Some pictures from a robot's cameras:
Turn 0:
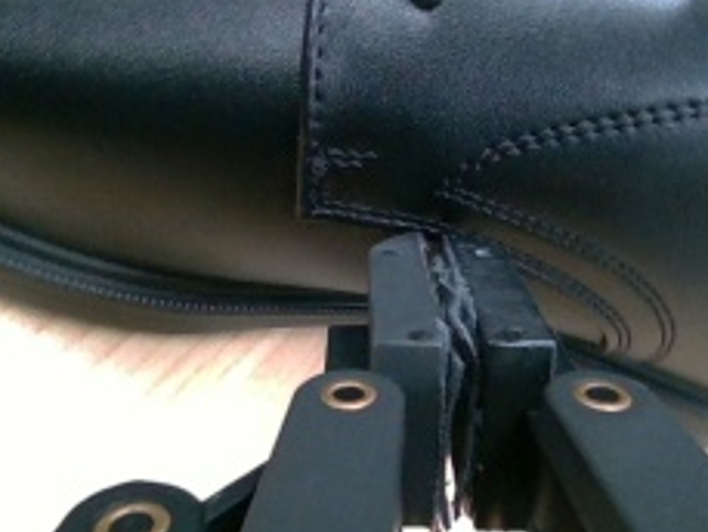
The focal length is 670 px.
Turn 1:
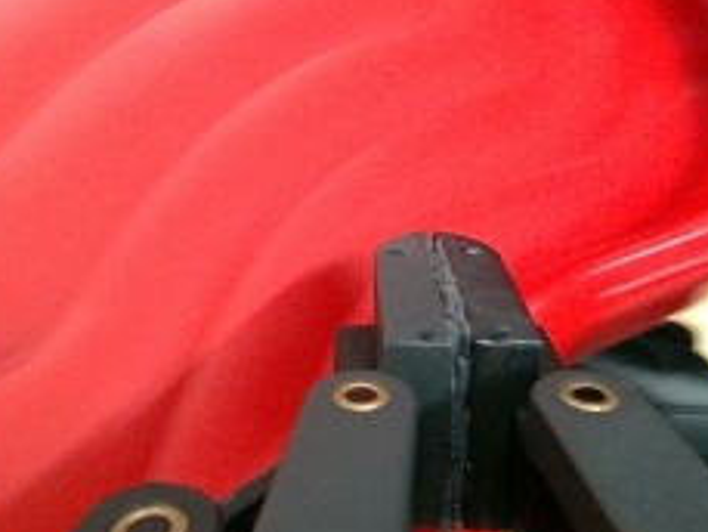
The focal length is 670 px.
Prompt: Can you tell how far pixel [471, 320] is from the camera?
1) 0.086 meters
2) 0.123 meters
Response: 1)

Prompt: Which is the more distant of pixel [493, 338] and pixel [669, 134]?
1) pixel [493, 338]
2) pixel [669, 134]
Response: 2)

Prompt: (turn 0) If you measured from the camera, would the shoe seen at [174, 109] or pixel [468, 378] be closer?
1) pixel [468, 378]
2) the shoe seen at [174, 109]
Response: 1)

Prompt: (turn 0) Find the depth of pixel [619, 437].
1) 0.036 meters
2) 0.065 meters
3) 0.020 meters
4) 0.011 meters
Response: 2)

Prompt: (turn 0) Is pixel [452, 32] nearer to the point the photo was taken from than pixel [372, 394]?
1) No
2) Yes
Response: 1)

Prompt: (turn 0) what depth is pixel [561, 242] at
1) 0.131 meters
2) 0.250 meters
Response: 1)

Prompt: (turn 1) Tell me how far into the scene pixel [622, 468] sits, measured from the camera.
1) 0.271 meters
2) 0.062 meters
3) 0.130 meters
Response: 2)

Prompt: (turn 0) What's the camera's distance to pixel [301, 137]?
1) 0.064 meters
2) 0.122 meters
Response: 2)

